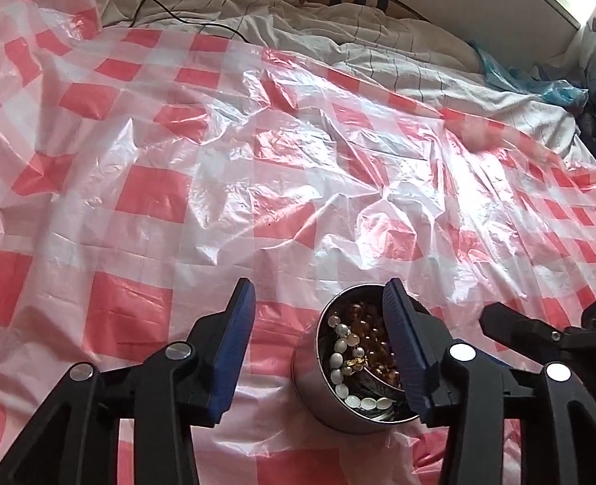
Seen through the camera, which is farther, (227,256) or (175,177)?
(175,177)

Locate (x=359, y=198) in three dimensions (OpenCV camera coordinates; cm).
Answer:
(6.5, -4.7, 35.2)

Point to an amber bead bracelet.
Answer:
[369,336]

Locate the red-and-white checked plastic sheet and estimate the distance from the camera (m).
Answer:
[155,196], 0.253 m

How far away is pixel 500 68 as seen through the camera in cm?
81.9

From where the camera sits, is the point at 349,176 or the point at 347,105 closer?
the point at 349,176

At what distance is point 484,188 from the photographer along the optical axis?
17.22 inches

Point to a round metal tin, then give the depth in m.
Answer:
[319,394], 0.187 m

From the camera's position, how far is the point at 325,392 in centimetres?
18.0

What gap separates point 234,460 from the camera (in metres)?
0.17

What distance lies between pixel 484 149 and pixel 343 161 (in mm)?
342

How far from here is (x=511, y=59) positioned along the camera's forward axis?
94.5 cm

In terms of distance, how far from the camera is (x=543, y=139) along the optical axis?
66.5cm

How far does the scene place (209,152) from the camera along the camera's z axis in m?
0.31

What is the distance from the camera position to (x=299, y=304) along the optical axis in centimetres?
24.9

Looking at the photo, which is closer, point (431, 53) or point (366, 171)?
point (366, 171)

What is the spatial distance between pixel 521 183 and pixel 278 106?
0.45m

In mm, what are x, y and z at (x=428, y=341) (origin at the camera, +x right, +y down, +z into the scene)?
(37, 29, 89)

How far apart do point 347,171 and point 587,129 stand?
1.01 meters

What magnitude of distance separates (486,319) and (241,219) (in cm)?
19.7

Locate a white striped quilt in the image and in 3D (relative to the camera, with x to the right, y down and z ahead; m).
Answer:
[374, 48], at (0.171, -0.437, 0.661)

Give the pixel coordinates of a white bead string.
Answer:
(338,361)
